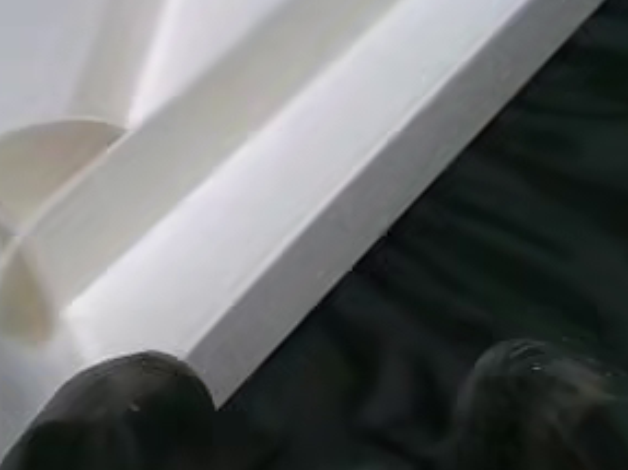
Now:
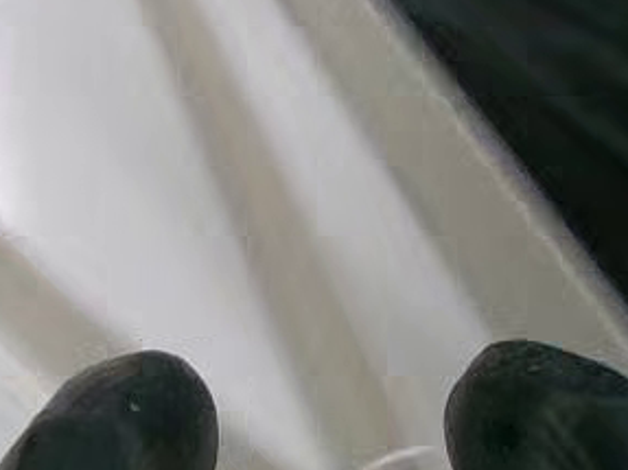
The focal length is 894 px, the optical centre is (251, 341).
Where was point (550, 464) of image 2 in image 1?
on the gripper
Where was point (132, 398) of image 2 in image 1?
on the gripper
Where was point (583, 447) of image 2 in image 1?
on the gripper
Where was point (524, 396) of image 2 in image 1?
on the gripper
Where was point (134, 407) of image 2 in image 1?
on the gripper
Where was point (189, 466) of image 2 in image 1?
on the gripper
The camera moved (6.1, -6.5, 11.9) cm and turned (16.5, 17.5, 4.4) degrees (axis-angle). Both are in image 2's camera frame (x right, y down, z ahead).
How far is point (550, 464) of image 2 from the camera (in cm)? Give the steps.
In image 1: it moves with the camera, so can't triangulate
Estimated depth ~ 7.3 cm
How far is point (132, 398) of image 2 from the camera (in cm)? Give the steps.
In image 1: it moves with the camera, so can't triangulate
Estimated depth ~ 8.3 cm
